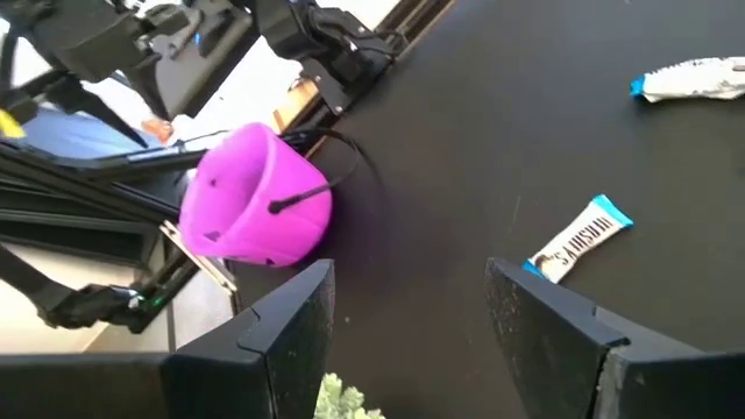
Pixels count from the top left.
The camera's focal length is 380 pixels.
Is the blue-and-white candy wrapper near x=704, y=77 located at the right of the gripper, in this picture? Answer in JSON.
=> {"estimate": true}
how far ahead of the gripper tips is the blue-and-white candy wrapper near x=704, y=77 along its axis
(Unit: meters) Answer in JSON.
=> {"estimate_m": 0.22}
